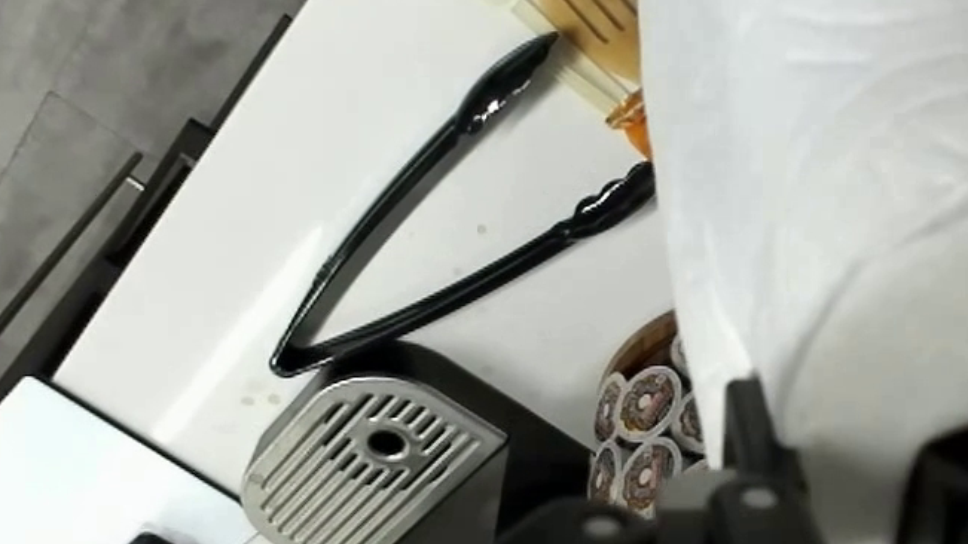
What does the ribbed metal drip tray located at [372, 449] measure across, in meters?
0.120 meters.
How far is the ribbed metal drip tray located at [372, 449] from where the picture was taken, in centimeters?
74.1 centimeters.
